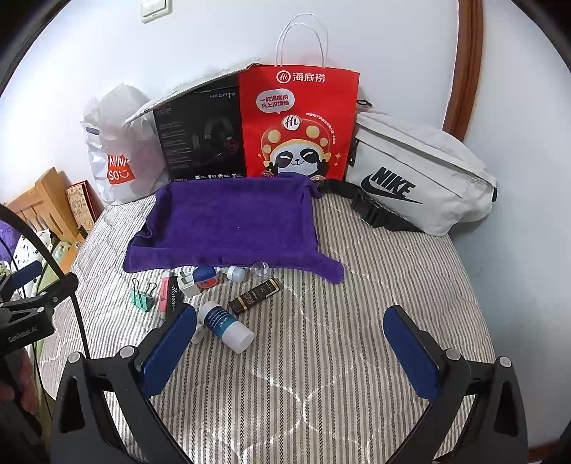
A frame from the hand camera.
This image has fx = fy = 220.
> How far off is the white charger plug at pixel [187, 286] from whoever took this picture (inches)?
Estimated at 11.7 in.
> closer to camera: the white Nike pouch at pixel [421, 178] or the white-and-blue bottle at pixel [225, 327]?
The white-and-blue bottle is closer.
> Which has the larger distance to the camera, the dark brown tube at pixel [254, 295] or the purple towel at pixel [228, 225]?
I think the purple towel.
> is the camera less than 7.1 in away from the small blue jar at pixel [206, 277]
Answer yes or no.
no
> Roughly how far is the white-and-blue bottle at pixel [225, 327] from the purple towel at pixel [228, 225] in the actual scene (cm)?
roughly 21.5 cm
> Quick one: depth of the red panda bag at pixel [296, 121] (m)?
I'd say 0.395 m.
